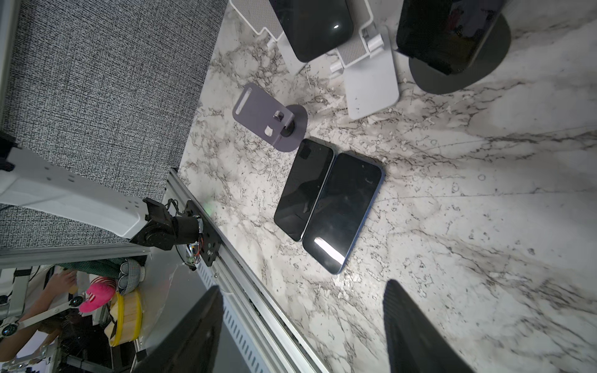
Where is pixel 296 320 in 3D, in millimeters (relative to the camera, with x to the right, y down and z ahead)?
(10, 201, 314)

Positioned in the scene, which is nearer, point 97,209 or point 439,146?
point 439,146

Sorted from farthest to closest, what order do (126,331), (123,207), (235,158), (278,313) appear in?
(126,331)
(235,158)
(123,207)
(278,313)

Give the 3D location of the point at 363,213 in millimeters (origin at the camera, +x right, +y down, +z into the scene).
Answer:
(92, 40, 260)

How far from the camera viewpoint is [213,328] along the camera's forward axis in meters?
0.085

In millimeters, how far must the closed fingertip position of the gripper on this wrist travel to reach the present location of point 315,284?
232

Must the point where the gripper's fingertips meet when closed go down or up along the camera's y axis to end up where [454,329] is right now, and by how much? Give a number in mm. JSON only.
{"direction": "down", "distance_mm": 84}

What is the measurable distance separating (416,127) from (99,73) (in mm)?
748

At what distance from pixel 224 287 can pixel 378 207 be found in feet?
1.156

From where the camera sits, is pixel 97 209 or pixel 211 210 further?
pixel 211 210

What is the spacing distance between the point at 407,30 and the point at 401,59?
82 millimetres

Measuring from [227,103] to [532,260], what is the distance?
0.571 m

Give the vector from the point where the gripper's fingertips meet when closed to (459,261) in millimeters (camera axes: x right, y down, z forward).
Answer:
(166, 25, 108)

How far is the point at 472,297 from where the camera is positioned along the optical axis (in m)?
0.192

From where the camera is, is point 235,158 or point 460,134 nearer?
point 460,134

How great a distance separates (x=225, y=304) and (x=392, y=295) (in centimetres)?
43.3

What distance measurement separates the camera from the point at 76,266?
0.656 metres

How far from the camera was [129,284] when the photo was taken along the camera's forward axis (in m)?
0.715

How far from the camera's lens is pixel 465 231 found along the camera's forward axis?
0.202m

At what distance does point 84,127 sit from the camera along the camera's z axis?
22.46 inches

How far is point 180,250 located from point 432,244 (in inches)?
23.86

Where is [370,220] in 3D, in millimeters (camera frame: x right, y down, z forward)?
(102, 50, 264)

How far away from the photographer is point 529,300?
170 mm

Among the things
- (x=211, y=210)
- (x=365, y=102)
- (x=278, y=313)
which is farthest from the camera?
(x=211, y=210)

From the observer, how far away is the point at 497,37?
0.200m

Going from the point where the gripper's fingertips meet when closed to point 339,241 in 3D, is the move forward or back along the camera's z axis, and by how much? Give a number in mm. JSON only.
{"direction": "forward", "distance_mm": 184}

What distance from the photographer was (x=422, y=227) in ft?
0.741
